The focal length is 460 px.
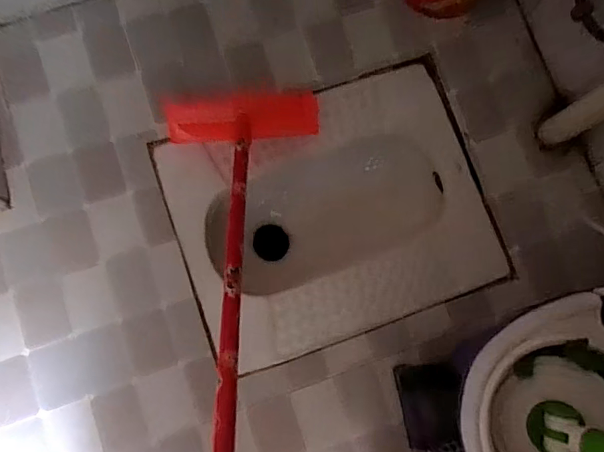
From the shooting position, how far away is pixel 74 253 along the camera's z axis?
75.7 cm

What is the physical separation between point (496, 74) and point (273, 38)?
0.408 meters

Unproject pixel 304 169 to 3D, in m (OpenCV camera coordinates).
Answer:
(0.005, -0.101, 0.824)

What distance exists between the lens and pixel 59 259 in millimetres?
752

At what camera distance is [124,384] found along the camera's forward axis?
0.743 meters

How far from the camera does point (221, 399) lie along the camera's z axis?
0.474 metres

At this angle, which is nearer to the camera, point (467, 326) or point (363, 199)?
point (467, 326)

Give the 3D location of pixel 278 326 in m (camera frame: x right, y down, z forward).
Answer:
(-0.039, 0.166, 0.762)

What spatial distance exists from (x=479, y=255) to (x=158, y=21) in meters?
0.692

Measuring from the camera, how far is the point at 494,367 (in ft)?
1.799

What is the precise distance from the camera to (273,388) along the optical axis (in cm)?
75.0

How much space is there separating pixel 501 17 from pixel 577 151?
0.276 m

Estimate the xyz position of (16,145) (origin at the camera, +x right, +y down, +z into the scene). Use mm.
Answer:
(-468, -132, 759)

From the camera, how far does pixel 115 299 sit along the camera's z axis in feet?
2.489

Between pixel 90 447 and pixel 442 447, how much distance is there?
1.813 ft

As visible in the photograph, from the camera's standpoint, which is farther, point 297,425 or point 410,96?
point 410,96

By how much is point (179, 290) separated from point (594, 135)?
0.740 m

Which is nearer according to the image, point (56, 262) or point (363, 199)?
point (56, 262)

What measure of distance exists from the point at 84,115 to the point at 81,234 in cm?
20.3

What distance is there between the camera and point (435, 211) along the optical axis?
0.838 metres

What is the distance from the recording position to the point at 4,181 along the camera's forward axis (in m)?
0.749
